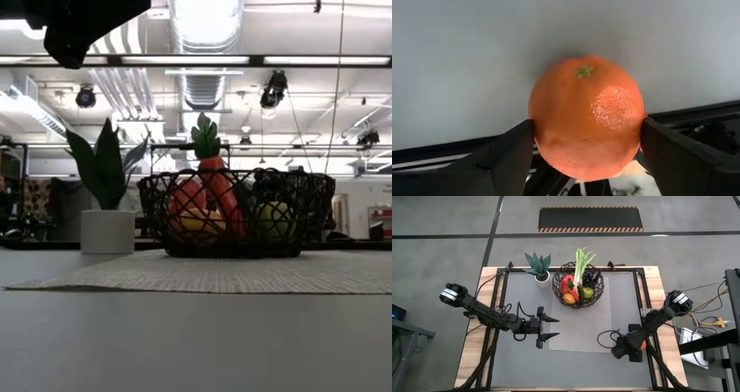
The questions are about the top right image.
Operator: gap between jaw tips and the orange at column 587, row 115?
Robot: I'd put it at 2.3cm.
